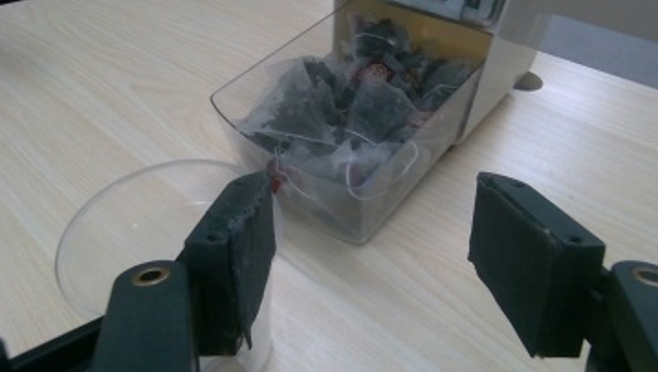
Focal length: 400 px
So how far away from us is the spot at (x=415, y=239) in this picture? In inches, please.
9.9 in
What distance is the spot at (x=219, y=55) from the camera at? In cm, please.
41.1 cm
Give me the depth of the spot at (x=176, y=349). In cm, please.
5.2 cm
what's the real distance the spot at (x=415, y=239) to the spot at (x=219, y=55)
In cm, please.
28.7 cm
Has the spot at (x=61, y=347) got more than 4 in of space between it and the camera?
no
